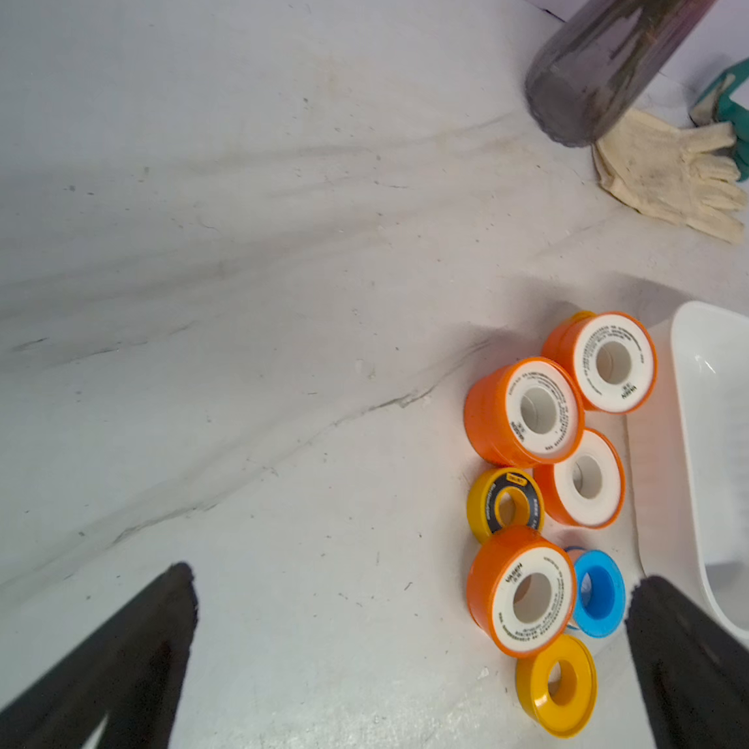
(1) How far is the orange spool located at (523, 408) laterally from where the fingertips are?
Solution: Right 71 mm.
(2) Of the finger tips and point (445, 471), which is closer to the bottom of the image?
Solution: The finger tips.
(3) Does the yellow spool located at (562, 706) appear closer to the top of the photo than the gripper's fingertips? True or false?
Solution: False.
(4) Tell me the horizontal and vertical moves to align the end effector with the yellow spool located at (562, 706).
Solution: Right 90 mm / down 243 mm.
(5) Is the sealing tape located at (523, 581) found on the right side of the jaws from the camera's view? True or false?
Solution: True.
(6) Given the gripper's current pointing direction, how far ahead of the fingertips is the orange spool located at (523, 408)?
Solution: 213 mm.
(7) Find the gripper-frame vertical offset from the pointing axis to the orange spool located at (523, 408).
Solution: Down 96 mm.
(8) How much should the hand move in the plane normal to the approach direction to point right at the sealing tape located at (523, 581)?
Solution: Right 66 mm / down 183 mm.
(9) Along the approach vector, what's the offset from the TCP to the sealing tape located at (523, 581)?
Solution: 142 mm.
